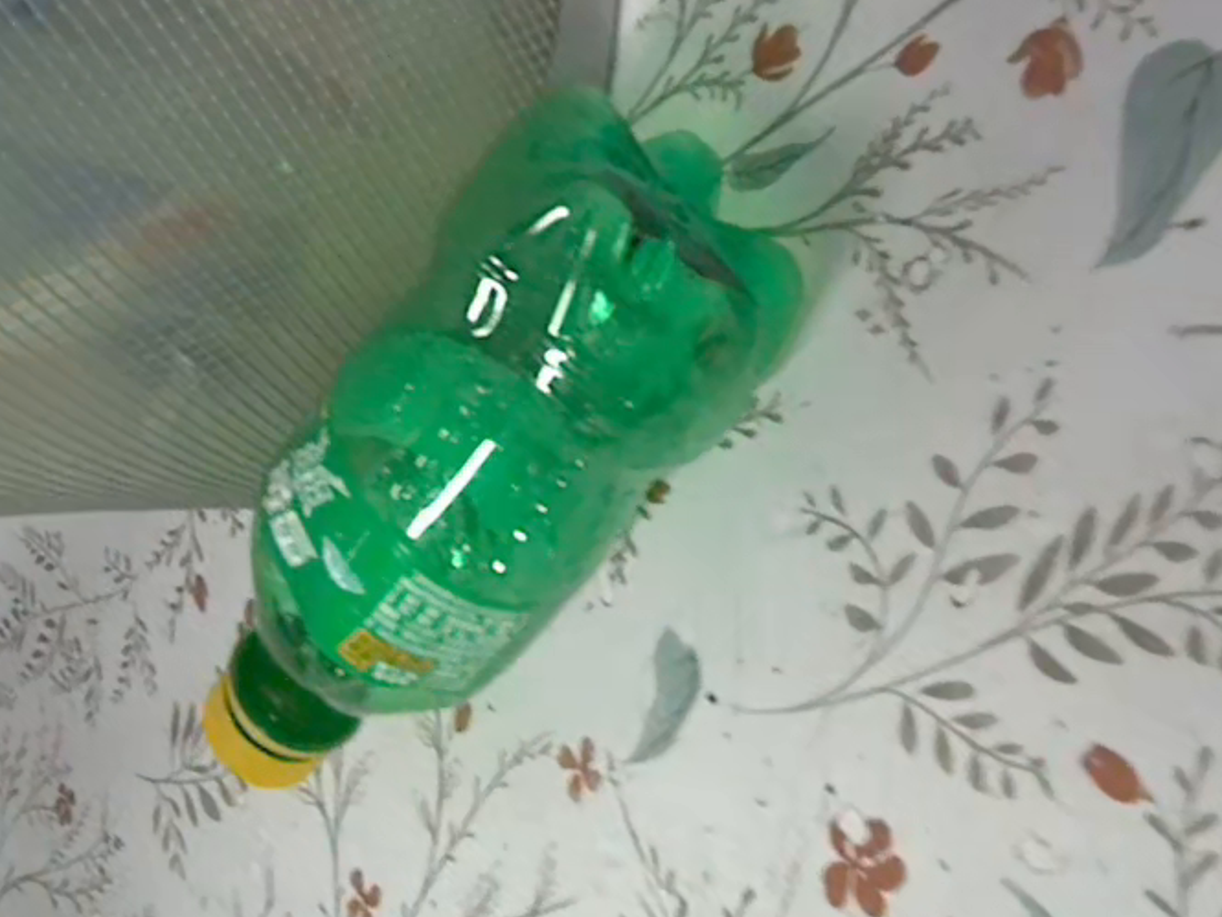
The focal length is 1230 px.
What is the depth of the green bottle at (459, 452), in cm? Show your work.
Real size ≈ 5.8 cm
Edges: (340, 371), (607, 553)
Size in the image = √((607 - 340)² + (553 - 371)²) = 323 px
Depth = focal length · real size / size in the image = 1230 · 5.8 / 323 = 22.1 cm
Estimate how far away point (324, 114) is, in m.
0.23
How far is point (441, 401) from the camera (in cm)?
21.3
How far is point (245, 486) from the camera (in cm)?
29.1
